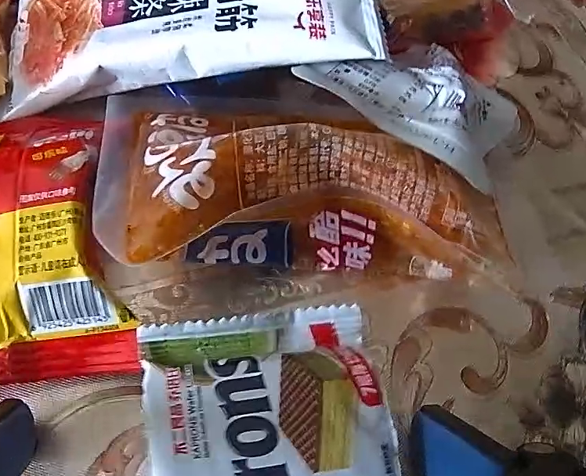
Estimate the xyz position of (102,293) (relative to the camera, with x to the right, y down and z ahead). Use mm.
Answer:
(-49, 14, 144)

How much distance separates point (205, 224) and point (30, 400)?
0.069 meters

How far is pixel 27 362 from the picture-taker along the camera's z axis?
0.464ft

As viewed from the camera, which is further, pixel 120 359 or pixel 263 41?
pixel 263 41

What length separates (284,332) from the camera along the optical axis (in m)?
0.149

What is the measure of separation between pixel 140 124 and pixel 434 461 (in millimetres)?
124

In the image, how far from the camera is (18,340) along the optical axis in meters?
0.141

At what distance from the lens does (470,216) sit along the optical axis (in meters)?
0.152

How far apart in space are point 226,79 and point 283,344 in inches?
3.82

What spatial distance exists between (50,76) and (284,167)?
0.091m

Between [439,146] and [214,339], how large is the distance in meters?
0.082

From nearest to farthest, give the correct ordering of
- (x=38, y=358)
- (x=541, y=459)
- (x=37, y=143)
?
(x=541, y=459)
(x=38, y=358)
(x=37, y=143)

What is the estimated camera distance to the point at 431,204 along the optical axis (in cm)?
15.1

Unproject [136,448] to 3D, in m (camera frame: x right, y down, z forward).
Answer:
(-0.040, 0.055, 0.141)

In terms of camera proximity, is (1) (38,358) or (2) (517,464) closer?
(2) (517,464)

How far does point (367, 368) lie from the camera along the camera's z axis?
0.145m

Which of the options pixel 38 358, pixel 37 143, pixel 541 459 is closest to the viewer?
pixel 541 459

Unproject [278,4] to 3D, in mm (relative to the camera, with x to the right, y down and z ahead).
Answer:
(-3, -74, 175)

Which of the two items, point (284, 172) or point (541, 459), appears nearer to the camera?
point (541, 459)

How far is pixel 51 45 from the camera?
18.3 cm

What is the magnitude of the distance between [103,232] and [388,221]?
0.077 m

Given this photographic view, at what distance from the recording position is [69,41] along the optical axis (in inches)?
7.13

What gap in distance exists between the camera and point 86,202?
151mm
